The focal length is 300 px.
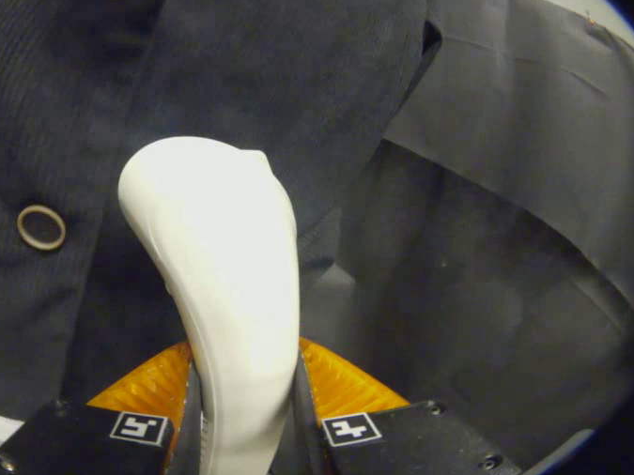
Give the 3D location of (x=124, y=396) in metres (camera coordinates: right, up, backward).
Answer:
(-0.061, -0.066, -0.074)

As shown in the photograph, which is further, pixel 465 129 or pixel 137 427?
pixel 465 129

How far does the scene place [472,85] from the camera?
50.5cm

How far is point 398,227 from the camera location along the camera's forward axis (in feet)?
2.012

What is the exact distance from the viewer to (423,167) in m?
0.584

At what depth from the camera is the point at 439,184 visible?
56.1 cm

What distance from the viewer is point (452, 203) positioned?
54.4 cm

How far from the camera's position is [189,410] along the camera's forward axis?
7.6cm

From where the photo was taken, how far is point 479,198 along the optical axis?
1.677ft

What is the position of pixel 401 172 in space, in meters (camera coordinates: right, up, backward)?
(0.184, 0.153, -0.613)

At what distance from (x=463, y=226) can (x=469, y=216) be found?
0.081 feet

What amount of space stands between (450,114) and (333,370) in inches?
24.41

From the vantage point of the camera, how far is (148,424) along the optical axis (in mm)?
58

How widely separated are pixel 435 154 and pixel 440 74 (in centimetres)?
22.8

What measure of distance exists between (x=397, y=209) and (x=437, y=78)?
36.1cm
